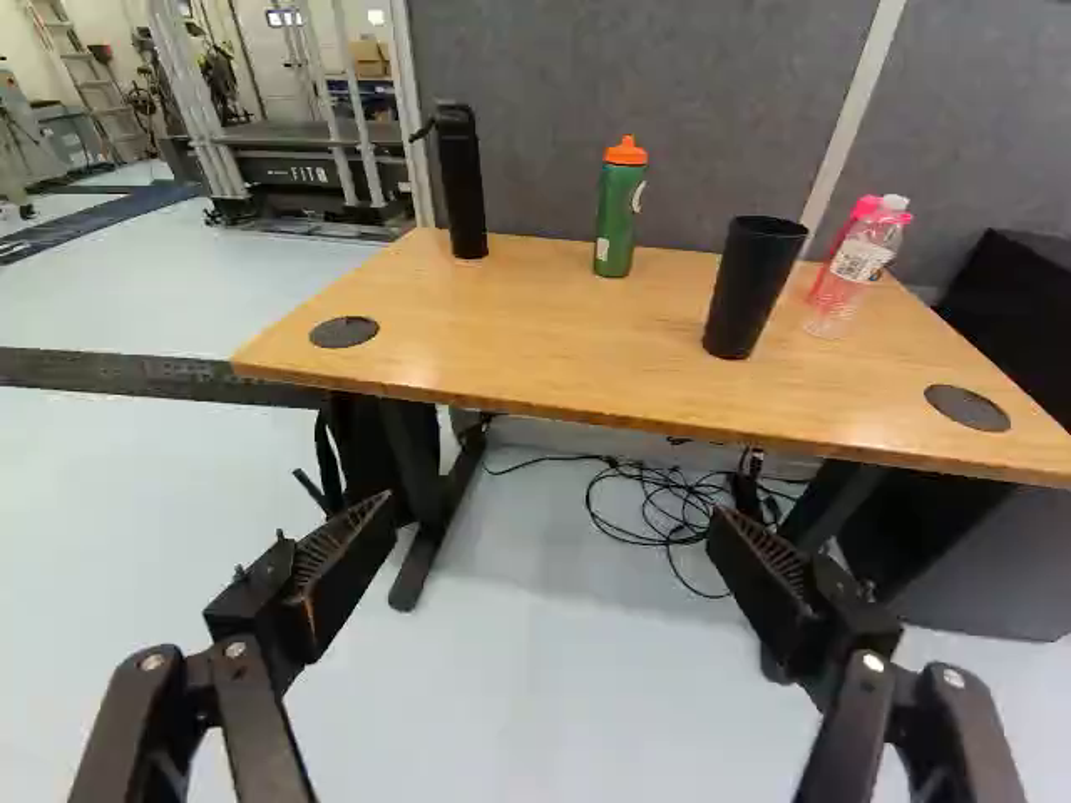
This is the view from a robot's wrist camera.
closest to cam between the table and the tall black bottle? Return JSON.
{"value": "table"}
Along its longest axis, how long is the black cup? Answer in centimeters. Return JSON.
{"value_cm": 17}
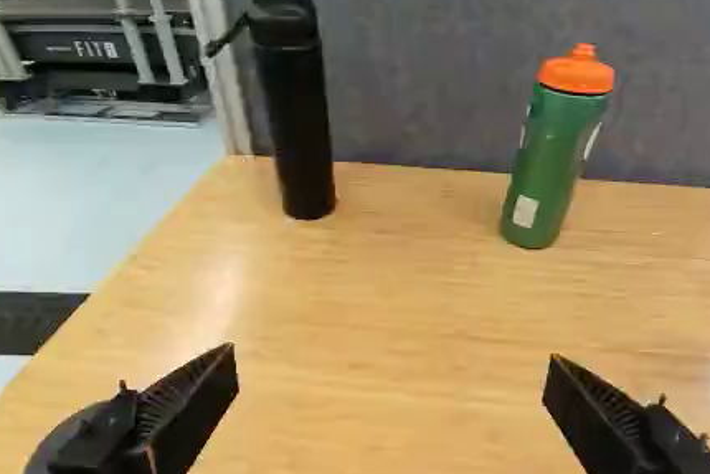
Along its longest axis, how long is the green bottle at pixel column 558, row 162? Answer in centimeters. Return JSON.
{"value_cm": 21}
